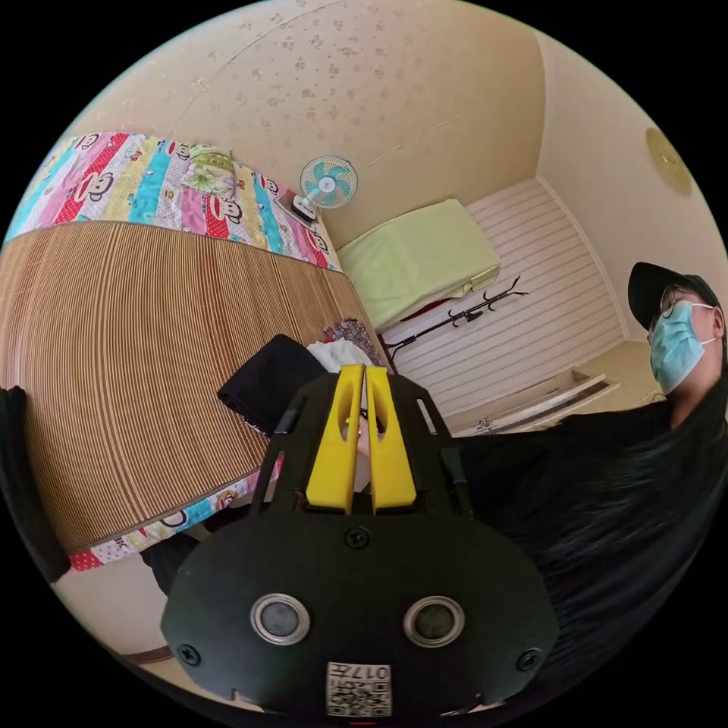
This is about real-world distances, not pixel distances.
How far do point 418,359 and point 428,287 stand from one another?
2.825ft

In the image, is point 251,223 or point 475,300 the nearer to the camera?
point 251,223

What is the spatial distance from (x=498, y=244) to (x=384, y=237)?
1354mm

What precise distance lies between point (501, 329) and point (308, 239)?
2.134m

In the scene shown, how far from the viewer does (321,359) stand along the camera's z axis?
0.790 m

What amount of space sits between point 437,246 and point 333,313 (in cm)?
160.1

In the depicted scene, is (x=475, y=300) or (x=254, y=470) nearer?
(x=254, y=470)

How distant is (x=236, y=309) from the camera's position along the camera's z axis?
1.972 feet

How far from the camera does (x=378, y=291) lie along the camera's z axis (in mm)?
2150

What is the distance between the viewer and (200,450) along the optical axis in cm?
38.1

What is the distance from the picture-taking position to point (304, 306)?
0.892m

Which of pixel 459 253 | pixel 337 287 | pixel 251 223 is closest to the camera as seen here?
pixel 251 223

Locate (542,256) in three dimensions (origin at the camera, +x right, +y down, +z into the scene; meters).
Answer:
(2.092, -1.361, 1.783)

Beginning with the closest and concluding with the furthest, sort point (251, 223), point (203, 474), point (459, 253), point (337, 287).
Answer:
1. point (203, 474)
2. point (251, 223)
3. point (337, 287)
4. point (459, 253)

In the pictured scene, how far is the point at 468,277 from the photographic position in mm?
1905

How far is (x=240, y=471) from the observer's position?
44.0 cm

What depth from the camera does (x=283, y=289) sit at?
32.32 inches

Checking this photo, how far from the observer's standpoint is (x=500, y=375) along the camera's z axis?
2.180 meters

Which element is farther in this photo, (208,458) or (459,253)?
(459,253)

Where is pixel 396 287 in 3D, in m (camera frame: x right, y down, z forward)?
(0.311, -0.872, 2.090)

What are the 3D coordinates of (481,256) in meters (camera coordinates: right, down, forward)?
(1.188, -1.185, 1.829)

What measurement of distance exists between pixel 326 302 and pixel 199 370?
0.722 m

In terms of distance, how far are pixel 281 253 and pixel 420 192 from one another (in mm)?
1758
